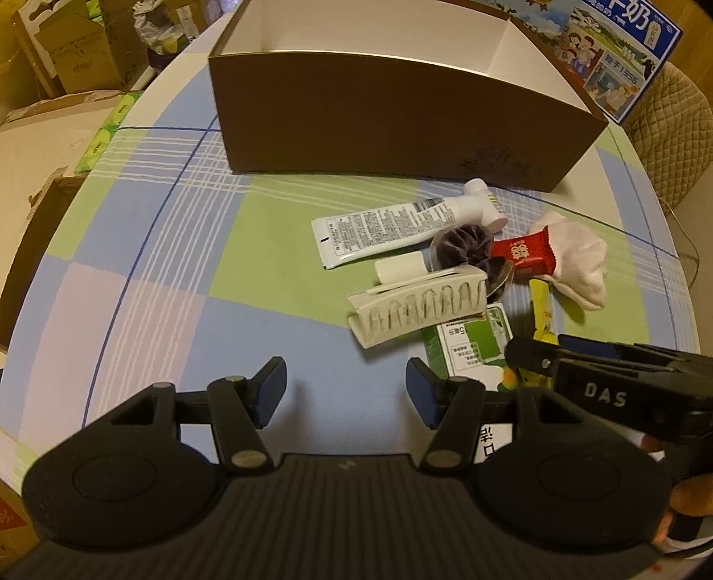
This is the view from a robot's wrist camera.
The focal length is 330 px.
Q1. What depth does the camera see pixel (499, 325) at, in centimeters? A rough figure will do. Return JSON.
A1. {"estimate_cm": 21}

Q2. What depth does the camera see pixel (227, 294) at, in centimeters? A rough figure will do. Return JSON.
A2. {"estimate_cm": 23}

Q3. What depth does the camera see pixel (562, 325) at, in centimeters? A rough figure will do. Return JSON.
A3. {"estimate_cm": 25}

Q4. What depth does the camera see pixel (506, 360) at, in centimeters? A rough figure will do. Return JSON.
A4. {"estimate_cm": 20}

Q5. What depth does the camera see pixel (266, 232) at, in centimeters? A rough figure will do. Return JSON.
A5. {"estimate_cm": 26}

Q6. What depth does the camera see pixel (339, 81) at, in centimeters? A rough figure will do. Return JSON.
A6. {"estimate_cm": 20}

